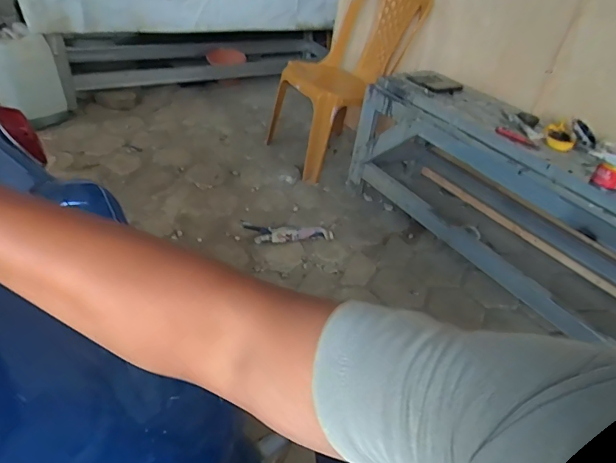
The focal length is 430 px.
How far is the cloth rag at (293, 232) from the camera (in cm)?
166.4
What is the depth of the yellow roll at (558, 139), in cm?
132.1
